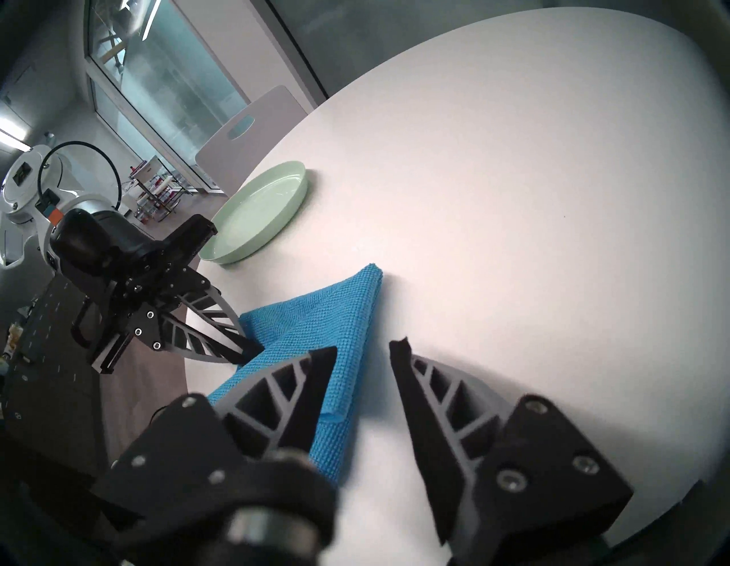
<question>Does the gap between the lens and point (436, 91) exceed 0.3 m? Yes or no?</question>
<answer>Yes</answer>
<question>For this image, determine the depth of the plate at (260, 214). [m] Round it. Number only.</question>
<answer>0.38</answer>
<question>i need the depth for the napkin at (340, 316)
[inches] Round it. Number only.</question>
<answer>7</answer>
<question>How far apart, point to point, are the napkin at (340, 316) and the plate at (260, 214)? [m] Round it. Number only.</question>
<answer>0.27</answer>
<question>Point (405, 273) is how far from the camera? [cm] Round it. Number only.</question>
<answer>19</answer>
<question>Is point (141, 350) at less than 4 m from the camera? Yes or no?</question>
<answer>Yes</answer>
